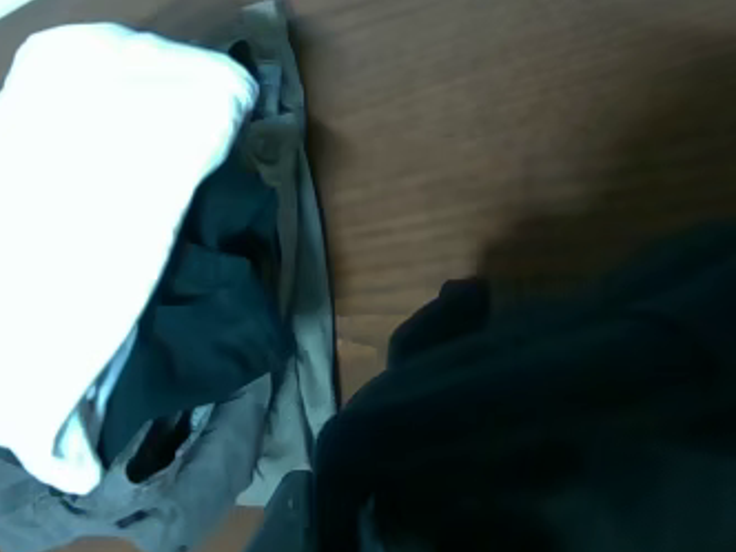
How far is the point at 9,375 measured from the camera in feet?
1.09

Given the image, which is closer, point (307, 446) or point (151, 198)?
point (151, 198)

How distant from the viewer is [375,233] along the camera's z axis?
0.40 metres

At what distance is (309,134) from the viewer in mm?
436

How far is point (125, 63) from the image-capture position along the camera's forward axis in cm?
33.7

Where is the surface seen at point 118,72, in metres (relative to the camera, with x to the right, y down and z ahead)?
(-0.119, -0.097, 0.335)

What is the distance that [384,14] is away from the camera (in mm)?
426

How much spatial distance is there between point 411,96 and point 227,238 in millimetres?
140

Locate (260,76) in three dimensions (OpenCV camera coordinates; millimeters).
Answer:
(-64, -119, 423)

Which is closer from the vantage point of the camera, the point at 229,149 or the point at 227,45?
the point at 229,149

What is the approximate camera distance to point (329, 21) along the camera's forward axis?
0.45 meters

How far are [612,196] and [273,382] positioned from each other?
0.19 metres

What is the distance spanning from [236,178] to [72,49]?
104 mm

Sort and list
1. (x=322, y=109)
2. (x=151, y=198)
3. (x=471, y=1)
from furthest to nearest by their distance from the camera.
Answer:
(x=322, y=109), (x=471, y=1), (x=151, y=198)

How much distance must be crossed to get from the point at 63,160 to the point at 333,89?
0.17m

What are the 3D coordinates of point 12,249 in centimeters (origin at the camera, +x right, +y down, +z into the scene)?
(-17.3, -1.3, 34.1)

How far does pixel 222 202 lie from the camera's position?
33.8cm

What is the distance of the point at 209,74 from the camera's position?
1.089 feet

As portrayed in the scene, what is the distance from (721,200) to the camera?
0.33 m

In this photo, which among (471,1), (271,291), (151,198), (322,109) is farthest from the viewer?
(322,109)

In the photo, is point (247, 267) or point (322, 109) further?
point (322, 109)

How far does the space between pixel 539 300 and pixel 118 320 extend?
20.0 cm

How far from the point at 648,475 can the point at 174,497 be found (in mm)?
214
